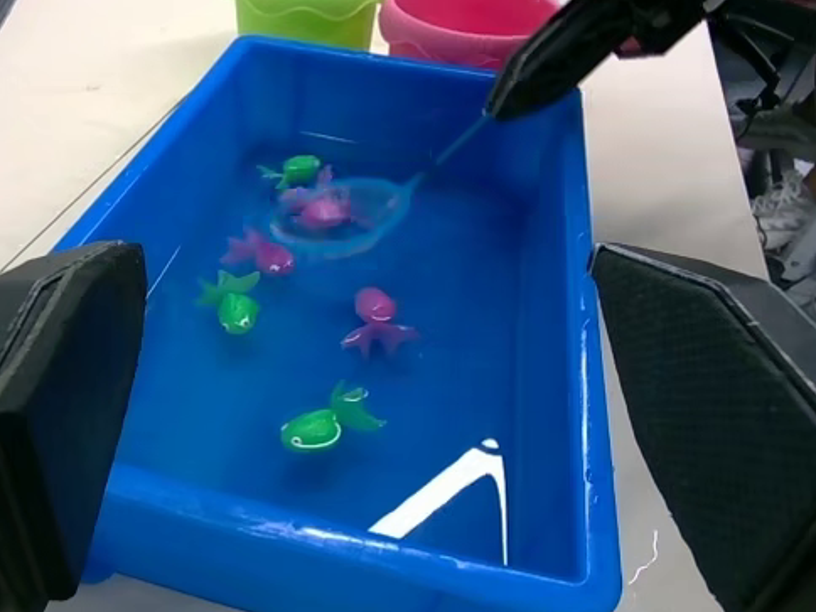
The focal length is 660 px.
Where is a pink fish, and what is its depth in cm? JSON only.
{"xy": [273, 258], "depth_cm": 32.2}
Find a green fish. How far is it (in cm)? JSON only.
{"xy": [314, 430], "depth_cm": 24.3}
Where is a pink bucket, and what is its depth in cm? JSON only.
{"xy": [467, 19], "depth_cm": 42.4}
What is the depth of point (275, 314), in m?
0.296
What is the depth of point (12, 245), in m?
0.345
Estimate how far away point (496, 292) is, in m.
0.309
